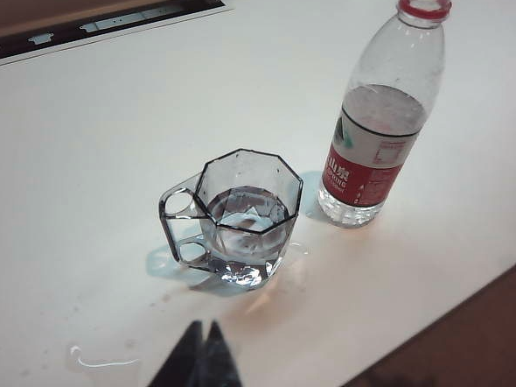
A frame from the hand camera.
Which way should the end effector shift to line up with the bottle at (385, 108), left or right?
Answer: right
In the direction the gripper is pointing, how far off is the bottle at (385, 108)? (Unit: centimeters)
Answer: 22.2 cm
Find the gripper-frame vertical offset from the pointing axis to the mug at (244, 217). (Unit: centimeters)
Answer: down 12.9 cm
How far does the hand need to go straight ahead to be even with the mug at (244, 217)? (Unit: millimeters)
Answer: 236 mm
